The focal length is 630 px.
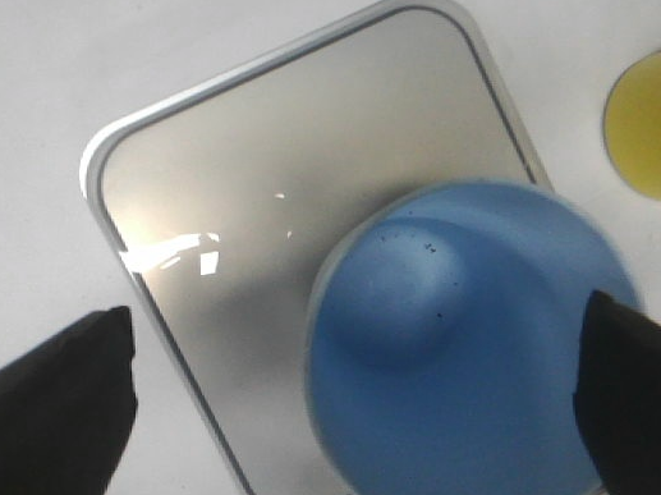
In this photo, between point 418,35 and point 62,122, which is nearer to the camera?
point 418,35

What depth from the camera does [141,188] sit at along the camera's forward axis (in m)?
0.195

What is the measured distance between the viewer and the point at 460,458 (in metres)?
0.156

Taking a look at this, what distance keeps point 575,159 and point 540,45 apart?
4.8cm

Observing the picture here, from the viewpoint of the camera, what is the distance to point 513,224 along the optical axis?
153mm

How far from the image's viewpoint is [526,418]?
15.8 cm

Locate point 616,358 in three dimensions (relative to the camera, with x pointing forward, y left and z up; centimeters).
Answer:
(8.9, -4.1, -1.6)

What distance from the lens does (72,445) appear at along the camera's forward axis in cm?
8.5

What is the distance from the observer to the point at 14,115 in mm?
222

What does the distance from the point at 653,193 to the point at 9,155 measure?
0.788 feet

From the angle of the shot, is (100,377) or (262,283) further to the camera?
(262,283)

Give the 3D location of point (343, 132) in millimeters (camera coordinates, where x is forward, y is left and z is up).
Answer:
(202, -4, 38)

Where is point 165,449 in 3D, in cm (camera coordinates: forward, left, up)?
(23.4, 5.9, -7.2)

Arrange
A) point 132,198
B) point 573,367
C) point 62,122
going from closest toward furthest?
point 573,367 → point 132,198 → point 62,122

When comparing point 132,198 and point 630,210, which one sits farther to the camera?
point 630,210

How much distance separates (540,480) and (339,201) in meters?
0.100

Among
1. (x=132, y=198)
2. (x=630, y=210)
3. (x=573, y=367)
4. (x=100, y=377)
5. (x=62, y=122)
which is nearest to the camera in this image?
(x=100, y=377)

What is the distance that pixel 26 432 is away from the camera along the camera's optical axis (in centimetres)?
7.5

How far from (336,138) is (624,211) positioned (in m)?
0.130

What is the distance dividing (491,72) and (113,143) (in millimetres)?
125

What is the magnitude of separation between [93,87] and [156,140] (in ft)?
0.161

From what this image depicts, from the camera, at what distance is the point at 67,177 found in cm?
22.5

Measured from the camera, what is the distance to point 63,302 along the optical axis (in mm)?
228
